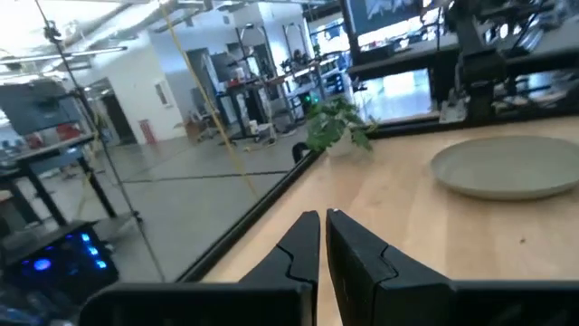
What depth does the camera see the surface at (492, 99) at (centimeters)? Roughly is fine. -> 61 centimeters.
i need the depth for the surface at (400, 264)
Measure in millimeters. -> 65 millimeters.
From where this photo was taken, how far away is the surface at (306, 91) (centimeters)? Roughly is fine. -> 420 centimeters.
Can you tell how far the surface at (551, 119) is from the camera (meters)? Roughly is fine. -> 0.55 meters.
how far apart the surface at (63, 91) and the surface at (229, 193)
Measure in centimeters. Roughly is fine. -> 154 centimeters.
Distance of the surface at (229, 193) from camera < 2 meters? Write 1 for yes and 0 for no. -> 0
